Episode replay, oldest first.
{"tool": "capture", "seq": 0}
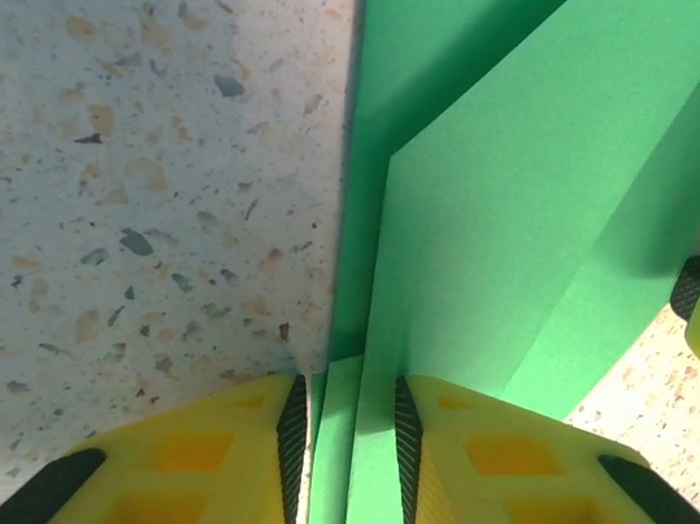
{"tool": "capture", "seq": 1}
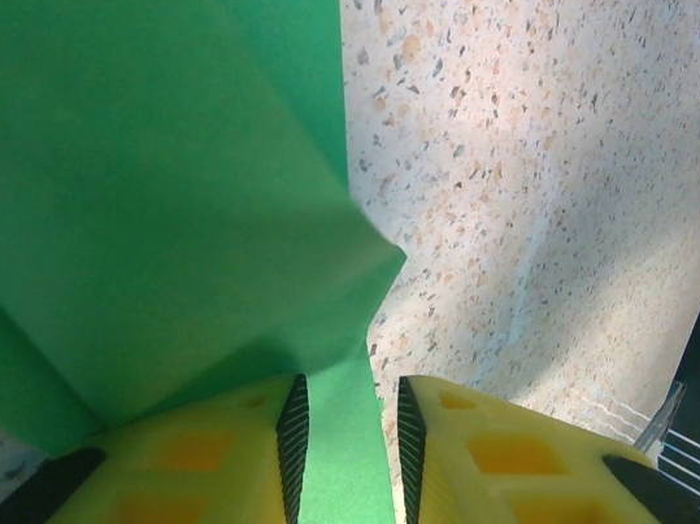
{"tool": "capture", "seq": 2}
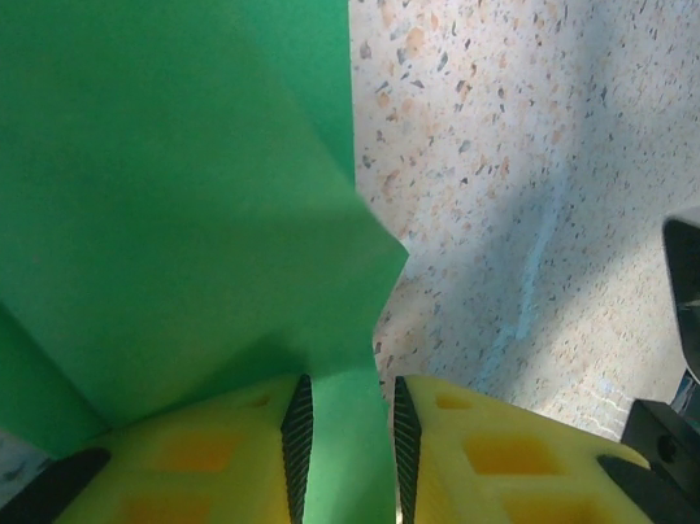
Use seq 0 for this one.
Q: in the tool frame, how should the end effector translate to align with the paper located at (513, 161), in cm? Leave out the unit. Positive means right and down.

[+2.9, -3.9]

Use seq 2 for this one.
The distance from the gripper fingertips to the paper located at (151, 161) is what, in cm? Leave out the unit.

5.7

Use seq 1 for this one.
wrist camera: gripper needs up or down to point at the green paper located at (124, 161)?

up

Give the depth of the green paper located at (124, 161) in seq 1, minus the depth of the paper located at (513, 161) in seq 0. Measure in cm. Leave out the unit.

-3.3

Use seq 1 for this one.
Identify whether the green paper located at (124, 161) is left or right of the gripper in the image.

left

